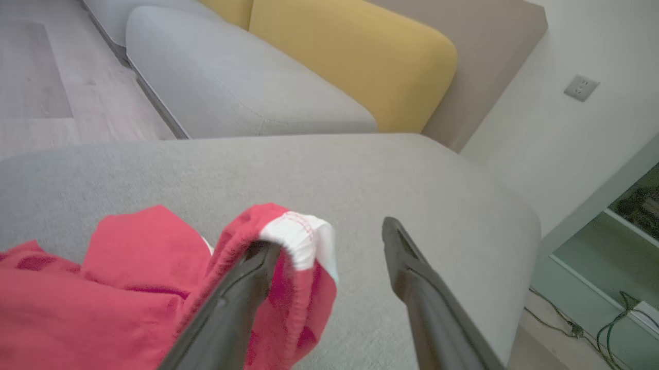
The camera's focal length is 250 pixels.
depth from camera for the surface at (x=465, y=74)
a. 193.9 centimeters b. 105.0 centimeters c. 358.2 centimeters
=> b.
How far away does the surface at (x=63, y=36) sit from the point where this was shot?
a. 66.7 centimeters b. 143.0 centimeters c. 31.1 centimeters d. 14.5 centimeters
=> b.
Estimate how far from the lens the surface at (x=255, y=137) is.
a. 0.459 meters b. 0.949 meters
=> a.
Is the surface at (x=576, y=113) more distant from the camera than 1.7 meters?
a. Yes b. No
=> b.
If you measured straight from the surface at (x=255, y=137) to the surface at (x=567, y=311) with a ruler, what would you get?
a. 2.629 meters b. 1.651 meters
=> b.
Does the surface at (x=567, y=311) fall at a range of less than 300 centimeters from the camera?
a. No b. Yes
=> b.
